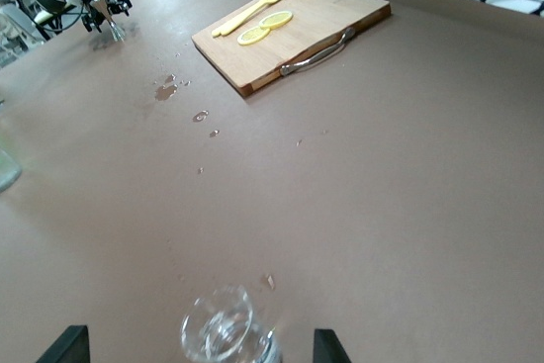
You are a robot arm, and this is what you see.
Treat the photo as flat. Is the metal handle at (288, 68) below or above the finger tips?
Above.
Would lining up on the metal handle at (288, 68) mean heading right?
Yes.
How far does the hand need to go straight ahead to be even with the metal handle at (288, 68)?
387 millimetres.
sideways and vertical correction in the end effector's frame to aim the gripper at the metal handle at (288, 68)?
95 millimetres right, 193 millimetres up.
